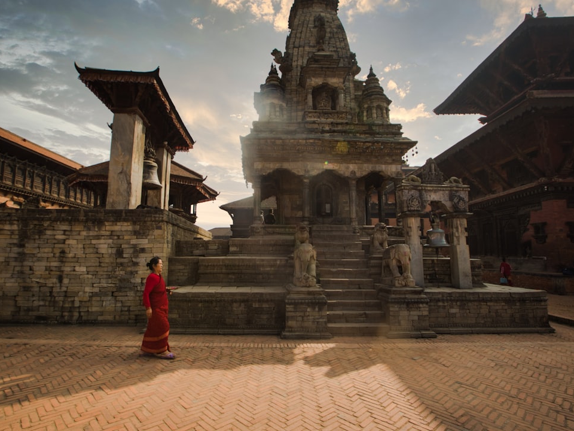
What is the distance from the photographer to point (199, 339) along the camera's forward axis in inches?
250

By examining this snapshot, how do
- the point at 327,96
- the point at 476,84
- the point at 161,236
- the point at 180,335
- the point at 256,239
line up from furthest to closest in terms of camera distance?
the point at 476,84 > the point at 327,96 > the point at 256,239 > the point at 161,236 > the point at 180,335

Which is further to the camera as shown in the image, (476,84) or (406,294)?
(476,84)

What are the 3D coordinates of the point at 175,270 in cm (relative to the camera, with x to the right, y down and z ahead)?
(-345, 170, 835)

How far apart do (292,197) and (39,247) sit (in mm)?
11413

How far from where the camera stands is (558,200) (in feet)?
46.9

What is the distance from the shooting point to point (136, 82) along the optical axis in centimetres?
963

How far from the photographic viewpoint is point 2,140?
18264 mm

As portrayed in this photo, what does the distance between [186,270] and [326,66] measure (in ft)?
46.0

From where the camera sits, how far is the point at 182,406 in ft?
11.8

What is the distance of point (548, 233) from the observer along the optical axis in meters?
14.3

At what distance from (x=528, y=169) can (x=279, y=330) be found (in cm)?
1695

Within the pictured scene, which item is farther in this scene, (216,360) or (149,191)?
(149,191)

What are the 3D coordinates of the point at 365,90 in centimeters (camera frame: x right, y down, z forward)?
(496, -802, 1809)

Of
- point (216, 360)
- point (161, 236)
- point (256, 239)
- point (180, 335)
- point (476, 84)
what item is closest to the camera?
point (216, 360)

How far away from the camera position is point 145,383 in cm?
415

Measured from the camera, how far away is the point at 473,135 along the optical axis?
19060mm

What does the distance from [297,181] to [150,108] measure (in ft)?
27.3

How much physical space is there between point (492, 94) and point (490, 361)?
22537mm

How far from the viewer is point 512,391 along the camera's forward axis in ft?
13.9

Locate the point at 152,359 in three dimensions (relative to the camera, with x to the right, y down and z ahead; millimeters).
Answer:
(-2531, 2697, 5074)

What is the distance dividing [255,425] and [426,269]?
795 cm

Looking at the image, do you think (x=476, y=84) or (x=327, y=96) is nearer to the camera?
(x=327, y=96)
